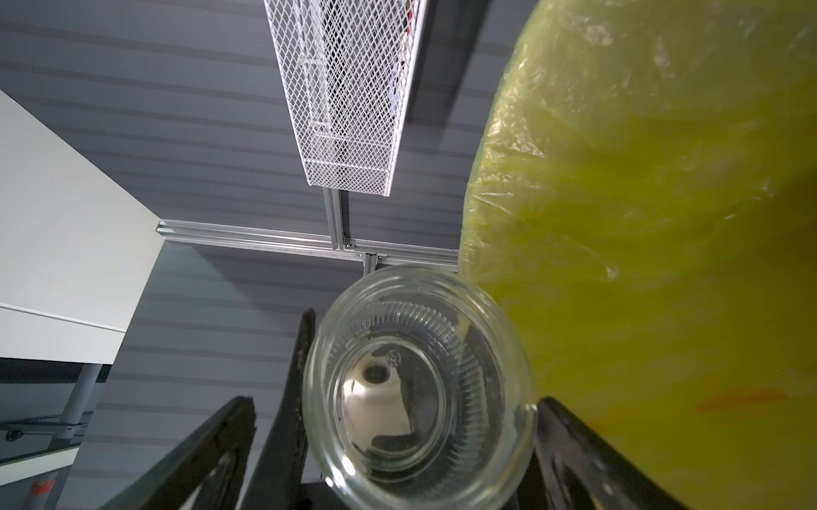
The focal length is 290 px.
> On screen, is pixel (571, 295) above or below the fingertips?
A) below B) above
B) above
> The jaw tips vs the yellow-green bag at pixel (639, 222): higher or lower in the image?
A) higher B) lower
B) lower
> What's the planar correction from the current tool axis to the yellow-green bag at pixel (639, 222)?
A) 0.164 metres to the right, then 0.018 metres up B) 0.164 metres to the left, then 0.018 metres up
A) 0.164 metres to the right, then 0.018 metres up
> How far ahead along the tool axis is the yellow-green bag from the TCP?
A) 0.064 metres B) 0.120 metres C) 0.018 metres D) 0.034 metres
B) 0.120 metres
